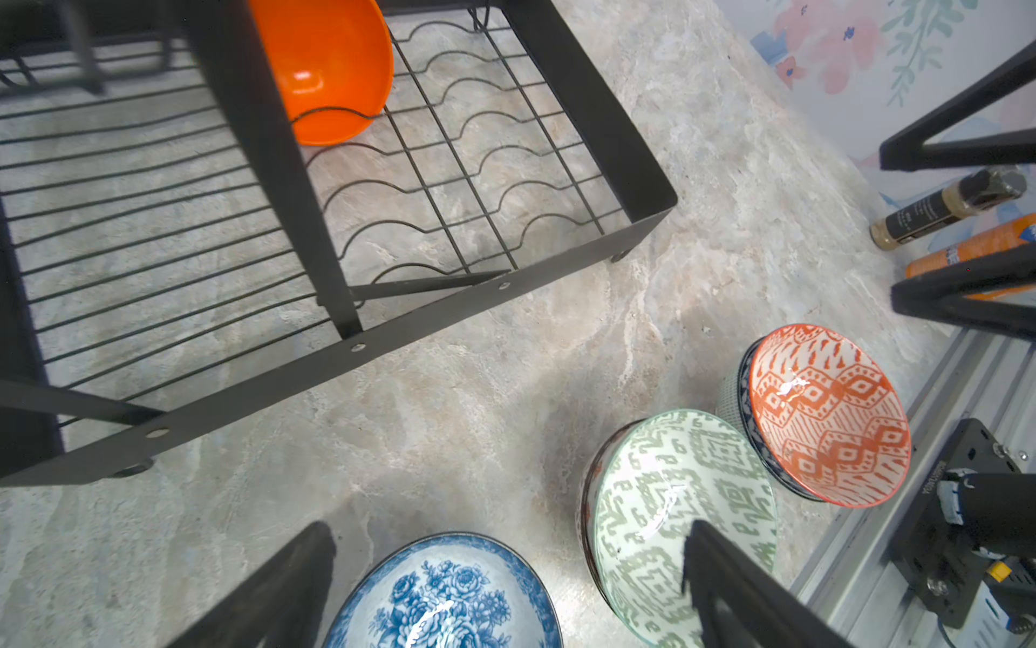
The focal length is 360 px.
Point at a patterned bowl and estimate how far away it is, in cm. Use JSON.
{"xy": [455, 592], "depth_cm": 22.0}
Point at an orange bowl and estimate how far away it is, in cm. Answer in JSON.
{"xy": [325, 39], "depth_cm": 25.3}
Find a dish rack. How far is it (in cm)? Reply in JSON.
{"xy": [217, 268], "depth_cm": 25.1}
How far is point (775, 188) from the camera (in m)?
0.428
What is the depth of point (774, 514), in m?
0.214
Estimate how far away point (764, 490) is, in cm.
21.7
